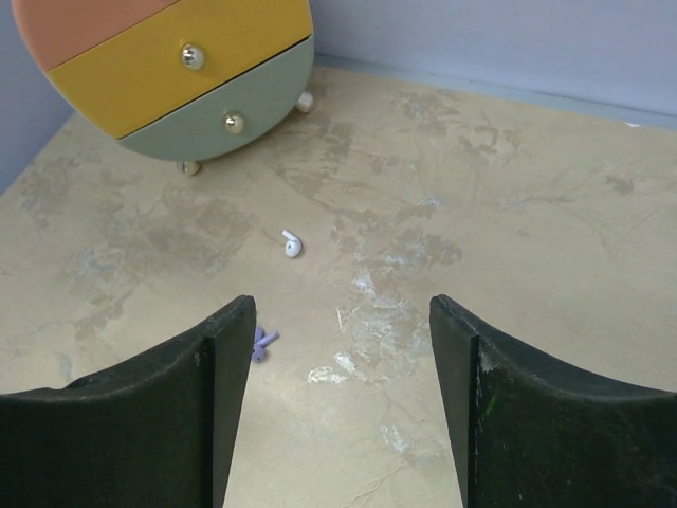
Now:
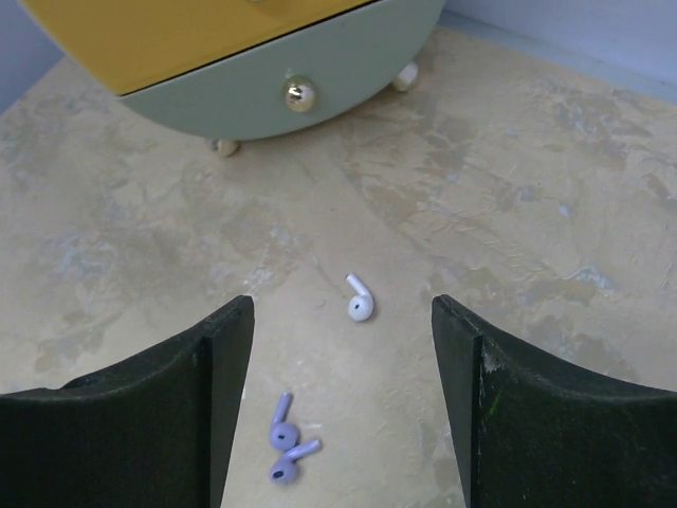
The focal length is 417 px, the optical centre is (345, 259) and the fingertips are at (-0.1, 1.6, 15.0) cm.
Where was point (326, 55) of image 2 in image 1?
[246, 95]
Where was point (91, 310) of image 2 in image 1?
[111, 293]
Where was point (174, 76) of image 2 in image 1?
[151, 122]
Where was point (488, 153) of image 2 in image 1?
[364, 142]
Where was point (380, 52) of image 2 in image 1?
[280, 89]
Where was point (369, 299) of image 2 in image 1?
[297, 241]
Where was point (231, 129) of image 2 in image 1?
[192, 152]
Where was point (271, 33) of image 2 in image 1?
[209, 86]
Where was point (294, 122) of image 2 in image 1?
[234, 142]
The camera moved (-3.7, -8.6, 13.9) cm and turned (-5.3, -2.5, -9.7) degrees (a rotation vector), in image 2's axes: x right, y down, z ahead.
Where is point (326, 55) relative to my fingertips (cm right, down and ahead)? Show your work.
Same point in image 1: (246, 95)
Lens distortion: small
Corrected for the turn = (246, 95) rotated by (5.3, 2.5, 9.7) degrees = (294, 37)
Disparity in x = 294 - 326 = -32 px
Pixels from centre = 294 - 345 = -51 px
Depth = (focal length × move right - pixels from centre × move ahead) / disparity = (417 × (-3.7) - (-51) × 13.9) / (-32) = (-1542.9 - (-708.9)) / (-32) = -834 / (-32) = 26.1 cm
Right of the camera = (x - centre x) × depth / focal length = (326 - 345) × 26.1 / 417 = -1.2 cm
Down from the camera = (y - centre y) × depth / focal length = (55 - 259) × 26.1 / 417 = -12.8 cm
Offset = (right, down, depth) - fingertips = (-1.2, -12.8, 26.1) - (-0.1, 1.6, 15.0) = (-1.1, -14.4, 11.1) cm
Would the fingertips close on that exact spot? no
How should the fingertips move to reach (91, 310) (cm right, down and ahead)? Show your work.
Same point in image 1: (111, 293)
Lens distortion: small
Corrected for the turn = (111, 293) rotated by (5.3, 2.5, 9.7) degrees = (135, 217)
Disparity in y = 217 - 310 = -93 px
Pixels from centre = 217 - 259 = -42 px
Depth = (focal length × move down - pixels from centre × move ahead) / disparity = (417 × (-8.6) - (-42) × 13.9) / (-93) = (-3586.2 - (-583.8)) / (-93) = -3002.4 / (-93) = 32.3 cm
Right of the camera ≈ -19.9 cm
Down from the camera ≈ 4.0 cm
Offset = (right, down, depth) - fingertips = (-19.9, 4.0, 32.3) - (-0.1, 1.6, 15.0) = (-19.8, 2.4, 17.3) cm
Would the fingertips close on that exact spot? no
